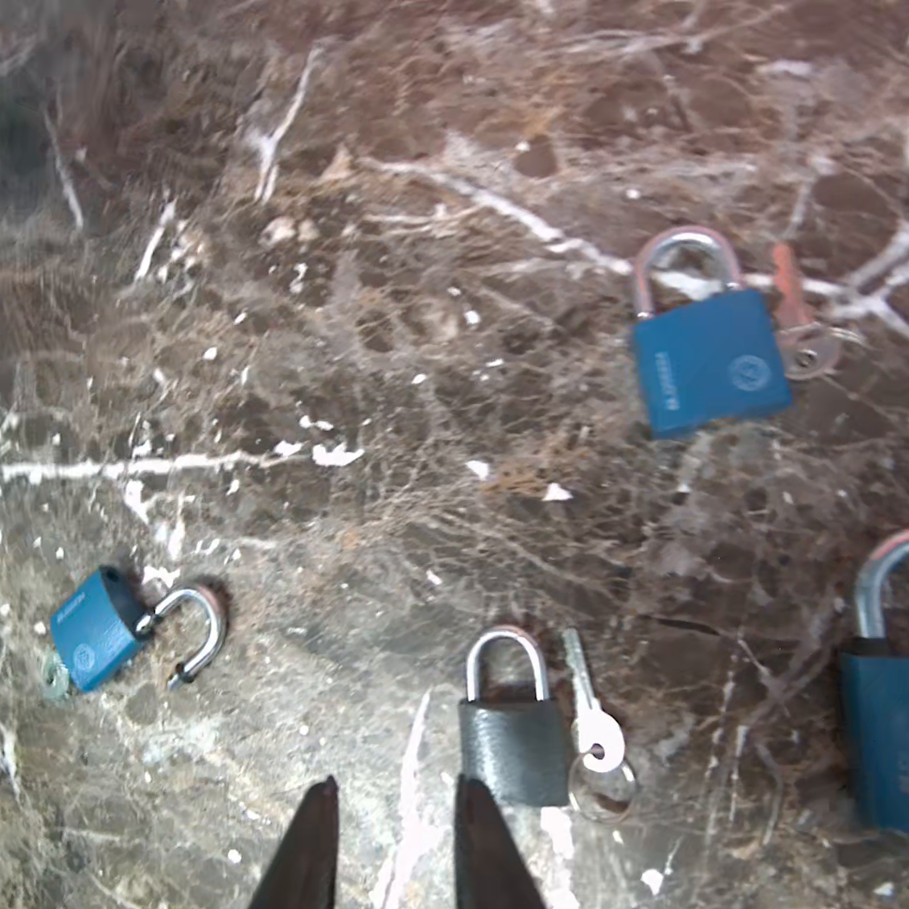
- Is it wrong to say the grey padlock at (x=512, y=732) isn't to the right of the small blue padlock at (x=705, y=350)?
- No
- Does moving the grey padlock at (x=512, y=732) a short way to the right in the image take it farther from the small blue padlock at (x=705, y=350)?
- No
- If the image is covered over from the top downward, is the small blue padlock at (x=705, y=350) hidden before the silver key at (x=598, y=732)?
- Yes
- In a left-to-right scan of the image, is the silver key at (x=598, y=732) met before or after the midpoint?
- After
